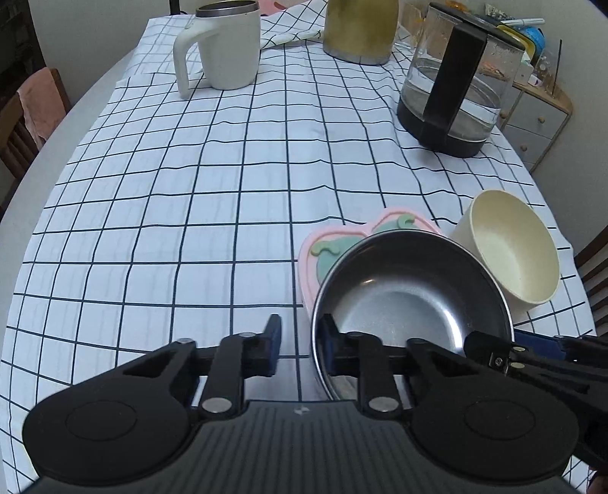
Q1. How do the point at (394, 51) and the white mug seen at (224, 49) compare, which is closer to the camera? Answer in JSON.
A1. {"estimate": "white mug seen at (224, 49)"}

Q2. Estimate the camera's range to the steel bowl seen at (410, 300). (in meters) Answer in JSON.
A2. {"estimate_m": 0.181}

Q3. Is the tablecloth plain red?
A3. No, it is white with a grid of dark lines.

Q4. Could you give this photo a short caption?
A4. A robot gripper reaches over a table with a checked cloth, holding a metal bowl, cups and a clear pitcher.

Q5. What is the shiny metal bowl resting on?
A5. A pink and green mat

